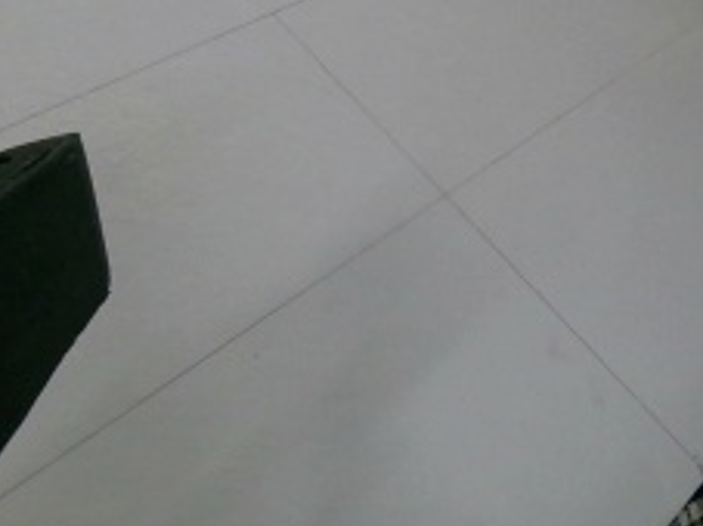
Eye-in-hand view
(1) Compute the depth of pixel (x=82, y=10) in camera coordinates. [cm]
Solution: approx. 22.4 centimeters
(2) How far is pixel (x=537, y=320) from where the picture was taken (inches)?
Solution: approx. 7.8 inches
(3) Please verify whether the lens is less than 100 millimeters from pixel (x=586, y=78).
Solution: no
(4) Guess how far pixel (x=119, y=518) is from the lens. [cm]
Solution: approx. 15.9 centimeters
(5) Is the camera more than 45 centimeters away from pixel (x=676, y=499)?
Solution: no
